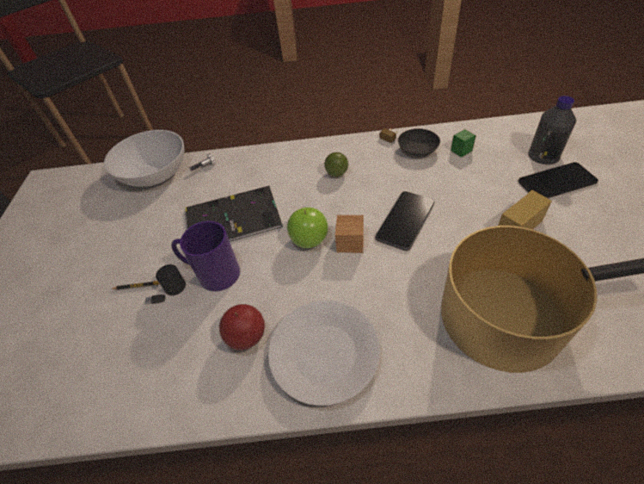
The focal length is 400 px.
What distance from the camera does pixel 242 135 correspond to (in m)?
2.273

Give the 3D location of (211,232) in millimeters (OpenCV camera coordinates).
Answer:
(-205, -18, 743)

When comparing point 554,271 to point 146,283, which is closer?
point 554,271

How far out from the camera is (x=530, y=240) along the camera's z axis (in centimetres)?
64.9

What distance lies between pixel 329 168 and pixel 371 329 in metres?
0.402

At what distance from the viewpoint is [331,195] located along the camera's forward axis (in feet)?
2.941

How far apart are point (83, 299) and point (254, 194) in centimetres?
39.4

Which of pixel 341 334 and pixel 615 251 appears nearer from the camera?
pixel 341 334

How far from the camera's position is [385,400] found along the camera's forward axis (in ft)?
1.962

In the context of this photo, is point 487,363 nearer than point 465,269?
Yes

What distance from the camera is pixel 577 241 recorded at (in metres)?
0.756

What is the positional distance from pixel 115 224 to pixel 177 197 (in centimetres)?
14.4

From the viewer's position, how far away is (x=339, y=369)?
2.067 feet

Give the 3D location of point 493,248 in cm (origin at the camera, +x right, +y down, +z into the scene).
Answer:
(29.4, 1.1, 68.4)

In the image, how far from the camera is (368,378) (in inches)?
23.57

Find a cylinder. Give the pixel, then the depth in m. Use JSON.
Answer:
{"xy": [170, 280], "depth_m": 0.724}

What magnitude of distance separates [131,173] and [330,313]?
2.118ft

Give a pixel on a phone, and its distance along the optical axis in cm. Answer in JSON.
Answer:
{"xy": [405, 220], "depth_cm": 81.7}

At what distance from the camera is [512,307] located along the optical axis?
67.5 cm

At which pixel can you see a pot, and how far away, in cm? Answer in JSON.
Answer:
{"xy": [523, 295], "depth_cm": 68.6}

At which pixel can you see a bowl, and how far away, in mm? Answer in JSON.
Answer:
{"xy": [145, 158], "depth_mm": 1029}
